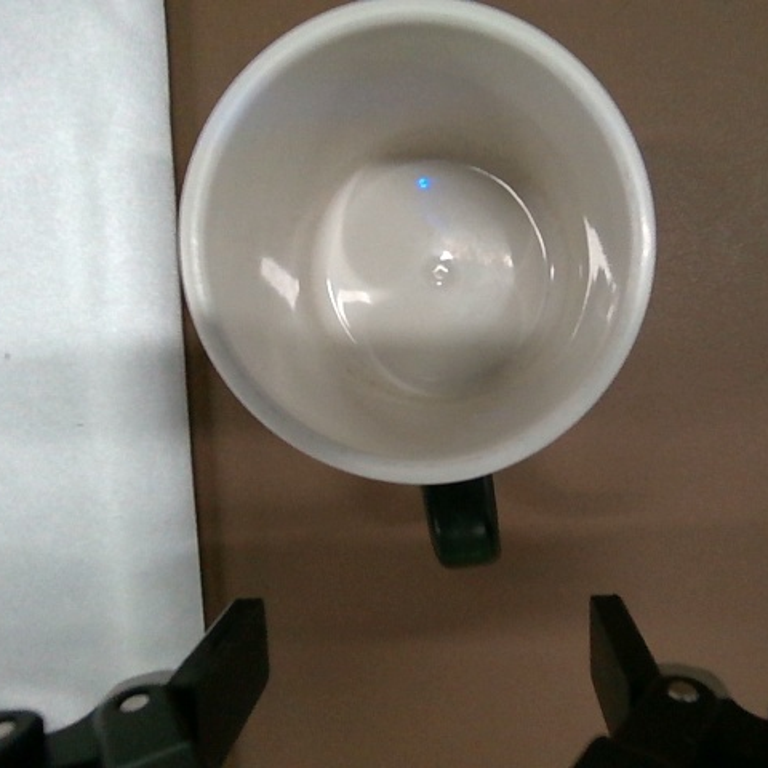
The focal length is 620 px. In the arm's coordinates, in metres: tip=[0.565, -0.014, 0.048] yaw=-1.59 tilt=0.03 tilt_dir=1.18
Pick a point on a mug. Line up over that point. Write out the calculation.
Mug: at (434, 288)
Spot straight below the gripper: (441, 538)
Gap right in the image ≈ -0.001 m
Gap up in the image ≈ 0.087 m
Image right, in the arm's axes = (cos(yaw), sin(yaw)) = (cos(-1.59), sin(-1.59)) = (-0.019, -1.000)
Image up, in the arm's axes = (-sin(yaw), cos(yaw)) = (1.000, -0.019)
Move = gap right × image right + gap up × image up = -0.001 × (-0.019, -1.000) + 0.087 × (1.000, -0.019) = (0.087, -0.001) m
Goal = tip + move = (0.565, -0.014) + (0.087, -0.001) = (0.652, -0.015) m
Length of the move = √(0.087² + (-0.001)²) = 0.087 m
Lined up already (within 0.02 m)? 0.087 ≥ 0.02, so no
